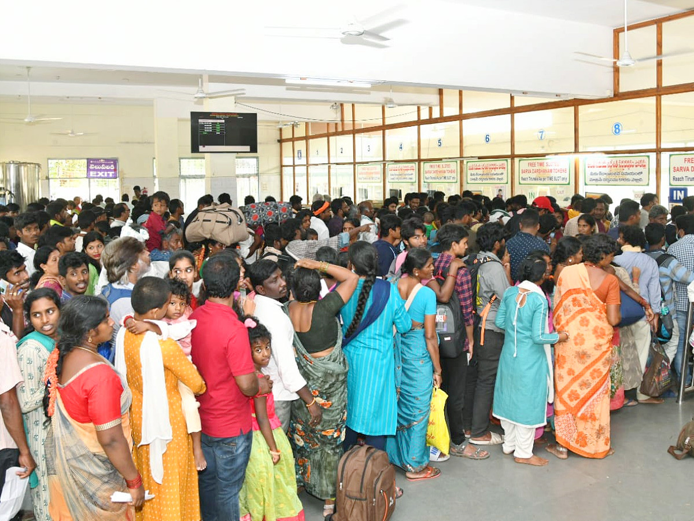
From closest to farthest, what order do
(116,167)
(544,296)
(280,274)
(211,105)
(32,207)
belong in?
(280,274), (544,296), (32,207), (211,105), (116,167)

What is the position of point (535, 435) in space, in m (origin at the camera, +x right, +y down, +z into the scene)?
(1.37, 1.27, 4.61)

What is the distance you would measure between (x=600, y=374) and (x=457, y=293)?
112cm

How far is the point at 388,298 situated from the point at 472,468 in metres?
1.41

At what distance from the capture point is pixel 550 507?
375 cm

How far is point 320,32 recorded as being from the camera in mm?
7078

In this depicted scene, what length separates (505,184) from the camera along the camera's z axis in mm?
11297

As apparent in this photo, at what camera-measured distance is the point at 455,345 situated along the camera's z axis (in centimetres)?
427

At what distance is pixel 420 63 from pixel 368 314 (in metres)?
4.90

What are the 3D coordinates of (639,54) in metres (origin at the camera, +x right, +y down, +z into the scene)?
(4.24, -2.99, 9.20)

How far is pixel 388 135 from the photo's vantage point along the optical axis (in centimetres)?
1434

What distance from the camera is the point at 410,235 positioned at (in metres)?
4.62

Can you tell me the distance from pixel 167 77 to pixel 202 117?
112 inches

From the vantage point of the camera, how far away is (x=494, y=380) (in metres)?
4.58

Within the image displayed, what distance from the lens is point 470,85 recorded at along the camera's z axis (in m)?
8.16

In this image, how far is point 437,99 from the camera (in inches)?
498

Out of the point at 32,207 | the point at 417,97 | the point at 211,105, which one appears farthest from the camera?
the point at 417,97

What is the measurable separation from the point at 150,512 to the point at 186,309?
978mm

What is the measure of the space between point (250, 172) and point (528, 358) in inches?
661

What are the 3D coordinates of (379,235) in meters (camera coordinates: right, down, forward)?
(0.29, -0.22, 5.56)

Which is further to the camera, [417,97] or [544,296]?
[417,97]

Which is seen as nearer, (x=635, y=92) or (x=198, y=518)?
(x=198, y=518)
